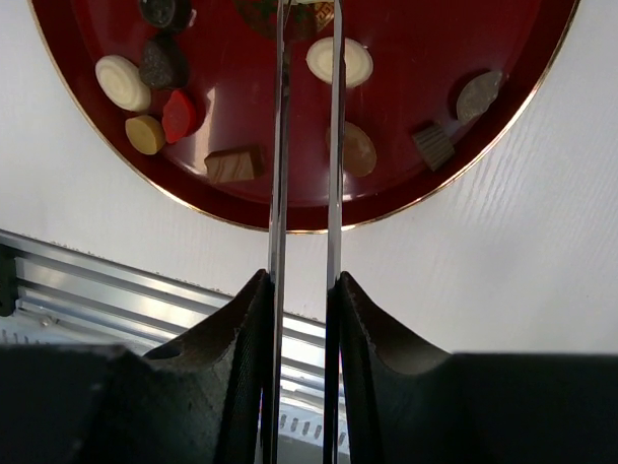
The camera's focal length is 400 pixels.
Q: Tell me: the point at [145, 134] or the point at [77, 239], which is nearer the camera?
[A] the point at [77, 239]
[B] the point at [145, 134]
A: B
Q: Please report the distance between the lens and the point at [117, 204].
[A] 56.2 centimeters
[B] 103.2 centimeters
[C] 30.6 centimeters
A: C
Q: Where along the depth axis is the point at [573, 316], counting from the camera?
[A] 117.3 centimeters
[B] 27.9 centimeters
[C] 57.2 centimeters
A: B
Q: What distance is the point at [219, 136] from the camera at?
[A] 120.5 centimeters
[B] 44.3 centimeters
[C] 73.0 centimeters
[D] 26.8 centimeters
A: D
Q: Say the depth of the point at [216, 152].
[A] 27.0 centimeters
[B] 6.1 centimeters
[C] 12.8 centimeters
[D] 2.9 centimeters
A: A
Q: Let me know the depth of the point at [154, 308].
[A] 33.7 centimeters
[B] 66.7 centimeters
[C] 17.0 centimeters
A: A
